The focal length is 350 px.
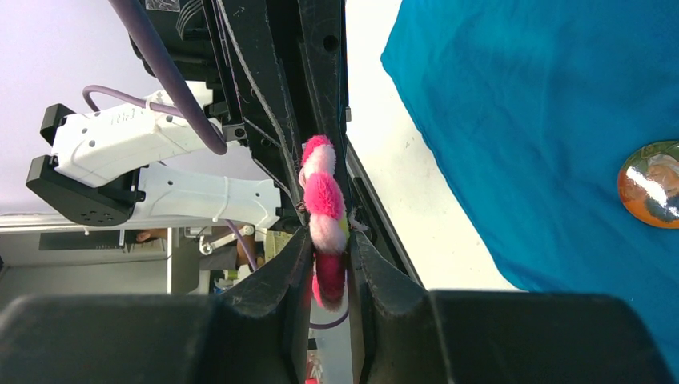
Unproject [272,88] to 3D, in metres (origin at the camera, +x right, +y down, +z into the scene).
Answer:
(-0.029, -0.046, 0.155)

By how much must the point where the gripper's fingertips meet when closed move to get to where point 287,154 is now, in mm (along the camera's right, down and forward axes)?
(-19, -35, 9)

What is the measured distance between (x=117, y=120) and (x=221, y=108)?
12.1 centimetres

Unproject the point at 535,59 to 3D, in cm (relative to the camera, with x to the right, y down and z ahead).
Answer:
(14.2, -9.5, 24.7)

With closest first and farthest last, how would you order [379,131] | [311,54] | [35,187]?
[311,54]
[35,187]
[379,131]

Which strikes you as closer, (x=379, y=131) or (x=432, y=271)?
(x=432, y=271)

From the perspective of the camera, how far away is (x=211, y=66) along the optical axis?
9.98 inches

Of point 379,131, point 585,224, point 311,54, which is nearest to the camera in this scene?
point 311,54

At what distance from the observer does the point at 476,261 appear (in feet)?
1.03

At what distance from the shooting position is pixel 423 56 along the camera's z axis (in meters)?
0.39

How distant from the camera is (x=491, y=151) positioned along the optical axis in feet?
0.96

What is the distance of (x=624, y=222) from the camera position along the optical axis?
0.19m

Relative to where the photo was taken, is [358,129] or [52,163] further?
[358,129]

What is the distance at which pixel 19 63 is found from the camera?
61.1 centimetres

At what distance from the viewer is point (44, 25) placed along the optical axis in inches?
23.58

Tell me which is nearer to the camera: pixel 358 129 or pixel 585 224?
pixel 585 224

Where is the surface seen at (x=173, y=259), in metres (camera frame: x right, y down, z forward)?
(-0.495, 0.206, 1.047)

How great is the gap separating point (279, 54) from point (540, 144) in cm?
19.2

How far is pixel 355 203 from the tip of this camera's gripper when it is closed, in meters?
0.44

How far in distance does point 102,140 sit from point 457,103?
0.34m

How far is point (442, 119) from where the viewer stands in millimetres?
359

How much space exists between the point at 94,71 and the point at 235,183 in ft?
1.33

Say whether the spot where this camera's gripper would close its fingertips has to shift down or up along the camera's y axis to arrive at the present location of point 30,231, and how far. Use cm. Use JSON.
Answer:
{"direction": "down", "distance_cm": 7.5}

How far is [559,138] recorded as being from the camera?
229 mm

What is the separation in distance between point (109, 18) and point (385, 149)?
557mm

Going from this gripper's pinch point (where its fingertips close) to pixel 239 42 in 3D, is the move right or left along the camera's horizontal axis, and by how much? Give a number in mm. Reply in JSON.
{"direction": "left", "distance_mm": 40}

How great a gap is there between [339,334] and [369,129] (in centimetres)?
39.5
